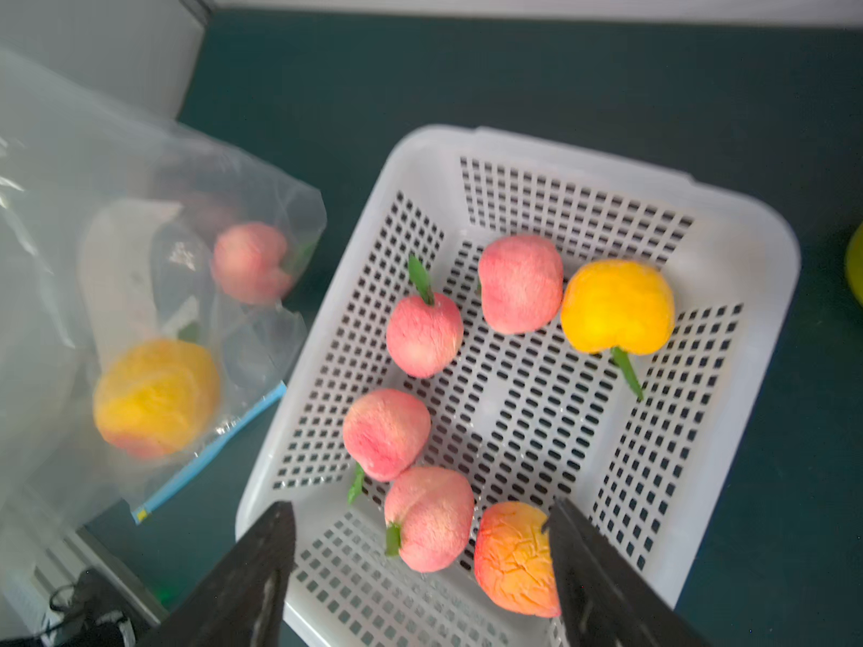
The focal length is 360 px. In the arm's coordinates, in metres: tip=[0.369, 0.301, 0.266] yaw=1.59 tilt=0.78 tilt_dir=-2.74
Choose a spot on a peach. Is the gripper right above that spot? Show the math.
Peach: pixel (429, 502)
Going straight down, the gripper lands at: (514, 447)
Error right in the picture: about -0.057 m
Error up in the picture: about -0.034 m
Picture right, in the arm's axes = (cos(yaw), sin(yaw)) = (cos(1.59), sin(1.59)) = (-0.019, 1.000)
Picture up, in the arm's axes = (-sin(yaw), cos(yaw)) = (-1.000, -0.019)
Move = error right * picture right + error up * picture up = -0.057 * (-0.019, 1.000) + (-0.034) * (-1.000, -0.019) = (0.035, -0.056) m
Goal = tip + move = (0.369, 0.301) + (0.035, -0.056) = (0.404, 0.245) m
Length of the move = sqrt(0.035^2 + (-0.056)^2) = 0.066 m
Lined up (within 0.02 m)? 0.066 >= 0.02, so no
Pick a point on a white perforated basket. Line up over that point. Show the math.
White perforated basket: pixel (545, 429)
Going straight down, the gripper lands at: (514, 447)
Error right in the picture: about 0.027 m
Error up in the picture: about 0.014 m
Picture right, in the arm's axes = (cos(yaw), sin(yaw)) = (cos(1.59), sin(1.59)) = (-0.019, 1.000)
Picture up, in the arm's axes = (-sin(yaw), cos(yaw)) = (-1.000, -0.019)
Move = error right * picture right + error up * picture up = 0.027 * (-0.019, 1.000) + 0.014 * (-1.000, -0.019) = (-0.015, 0.027) m
Goal = tip + move = (0.369, 0.301) + (-0.015, 0.027) = (0.354, 0.328) m
Length of the move = sqrt((-0.015)^2 + 0.027^2) = 0.031 m
Lined up before moving (within 0.02 m)? 0.031 >= 0.02, so no
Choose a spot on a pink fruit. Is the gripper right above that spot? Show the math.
Pink fruit: pixel (519, 266)
Going straight down, the gripper lands at: (514, 447)
Error right in the picture: about 0.019 m
Error up in the picture: about 0.126 m
Picture right, in the arm's axes = (cos(yaw), sin(yaw)) = (cos(1.59), sin(1.59)) = (-0.019, 1.000)
Picture up, in the arm's axes = (-sin(yaw), cos(yaw)) = (-1.000, -0.019)
Move = error right * picture right + error up * picture up = 0.019 * (-0.019, 1.000) + 0.126 * (-1.000, -0.019) = (-0.126, 0.017) m
Goal = tip + move = (0.369, 0.301) + (-0.126, 0.017) = (0.243, 0.318) m
Length of the move = sqrt((-0.126)^2 + 0.017^2) = 0.127 m
Lined up (within 0.02 m)? 0.127 >= 0.02, so no
